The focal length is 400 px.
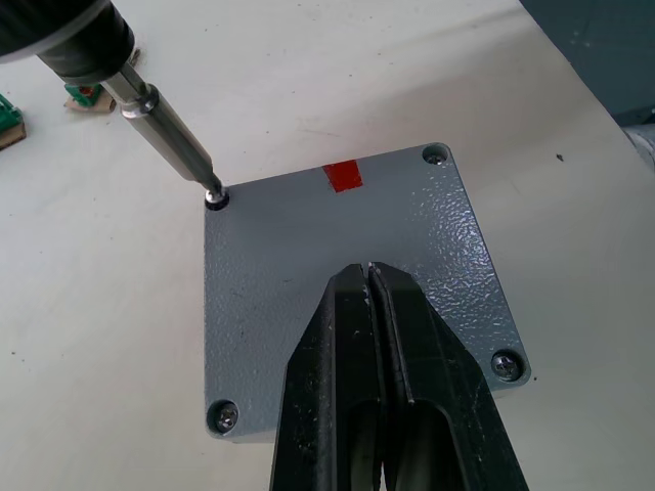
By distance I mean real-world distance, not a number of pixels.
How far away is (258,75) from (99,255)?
12.6 centimetres

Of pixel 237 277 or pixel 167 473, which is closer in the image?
pixel 237 277

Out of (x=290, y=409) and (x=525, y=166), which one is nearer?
(x=290, y=409)

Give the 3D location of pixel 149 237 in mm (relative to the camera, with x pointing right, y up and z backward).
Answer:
(-81, 2, -182)

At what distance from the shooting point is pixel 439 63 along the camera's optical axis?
0.21 meters

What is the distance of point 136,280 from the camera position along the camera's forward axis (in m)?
0.17

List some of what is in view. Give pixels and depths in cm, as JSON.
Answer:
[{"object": "lid", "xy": [298, 257], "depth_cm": 10.7}]

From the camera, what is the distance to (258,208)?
0.380 feet

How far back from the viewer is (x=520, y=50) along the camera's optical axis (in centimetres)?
21.2

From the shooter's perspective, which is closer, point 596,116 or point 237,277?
point 237,277

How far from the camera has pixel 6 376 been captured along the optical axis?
160 mm

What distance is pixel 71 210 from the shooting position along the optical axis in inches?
7.68

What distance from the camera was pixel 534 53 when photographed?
0.687 ft

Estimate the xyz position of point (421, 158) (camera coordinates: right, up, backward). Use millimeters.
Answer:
(27, 25, -118)

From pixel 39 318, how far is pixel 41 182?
7.7cm

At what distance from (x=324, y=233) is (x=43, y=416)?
13.4 cm

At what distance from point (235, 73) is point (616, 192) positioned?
0.20 metres

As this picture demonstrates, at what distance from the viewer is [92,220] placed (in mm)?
190
